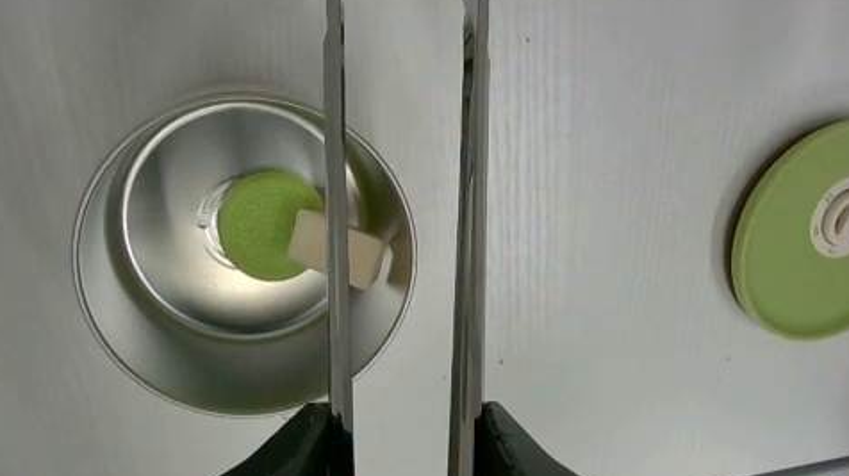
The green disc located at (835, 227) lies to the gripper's right.
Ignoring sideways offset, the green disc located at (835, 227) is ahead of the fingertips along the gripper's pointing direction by 8 inches.
